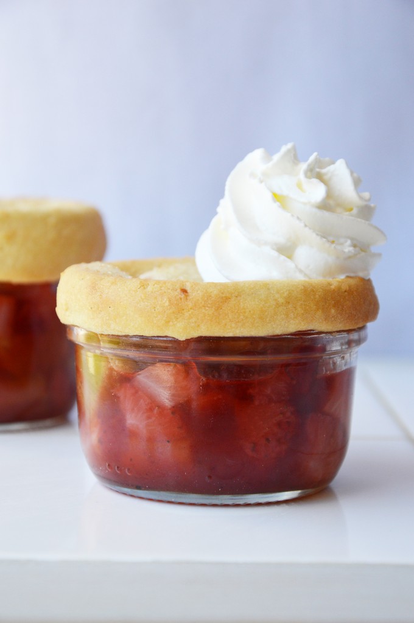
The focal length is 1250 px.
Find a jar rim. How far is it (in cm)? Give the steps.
Position in the image: (222, 345)
Edges: (75, 342), (364, 340)
Apparent size = √((364 − 75)² + (342 − 340)²) = 289 px
Physical size ≈ 7.0 cm
Depth = focal length × physical size ÷ apparent size = 1250 × 7.0 ÷ 289 = 30.3 cm
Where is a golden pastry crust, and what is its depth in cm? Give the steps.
Position in the image: (206, 303)
Edges: (59, 297), (376, 308)
Apparent size = √((376 − 59)² + (308 − 297)²) = 317 px
Physical size ≈ 7.6 cm
Depth = focal length × physical size ÷ apparent size = 1250 × 7.6 ÷ 317 = 30.0 cm
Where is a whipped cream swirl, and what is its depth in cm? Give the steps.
Position in the image: (290, 222)
Edges: (201, 236), (372, 212)
Apparent size = √((372 − 201)² + (236 − 212)²) = 173 px
Physical size ≈ 4.5 cm
Depth = focal length × physical size ÷ apparent size = 1250 × 4.5 ÷ 173 = 32.5 cm
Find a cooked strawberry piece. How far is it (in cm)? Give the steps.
Position in the image: (165, 383)
Edges: (133, 385), (192, 381)
Apparent size = √((192 − 133)² + (385 − 381)²) = 59 px
Physical size ≈ 1.4 cm
Depth = focal length × physical size ÷ apparent size = 1250 × 1.4 ÷ 59 = 29.7 cm
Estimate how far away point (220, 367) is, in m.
0.301
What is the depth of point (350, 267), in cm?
32.3
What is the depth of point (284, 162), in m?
0.333
